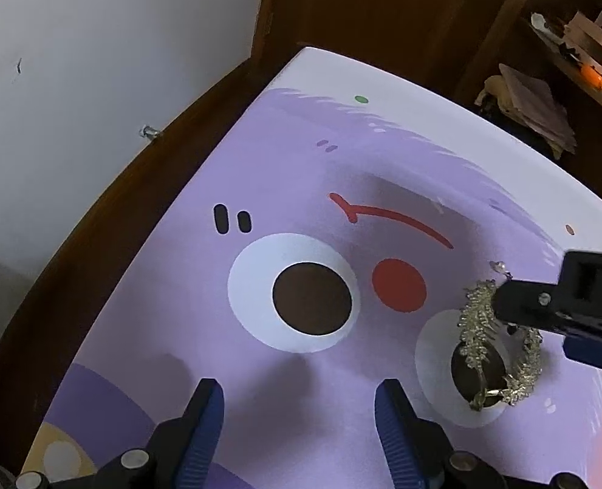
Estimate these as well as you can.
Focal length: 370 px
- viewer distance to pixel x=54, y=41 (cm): 51.3
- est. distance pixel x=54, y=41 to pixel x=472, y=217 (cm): 73.5
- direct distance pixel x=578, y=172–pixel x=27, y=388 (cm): 162.9
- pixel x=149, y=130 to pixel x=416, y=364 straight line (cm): 106.1
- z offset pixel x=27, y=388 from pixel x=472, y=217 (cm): 40.5
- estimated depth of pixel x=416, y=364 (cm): 17.5
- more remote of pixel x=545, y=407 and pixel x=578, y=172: pixel x=578, y=172
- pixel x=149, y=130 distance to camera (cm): 101.6
